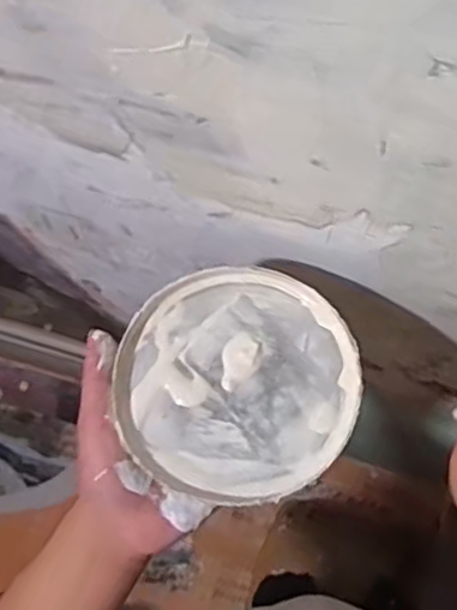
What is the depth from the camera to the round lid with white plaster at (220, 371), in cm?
46.5
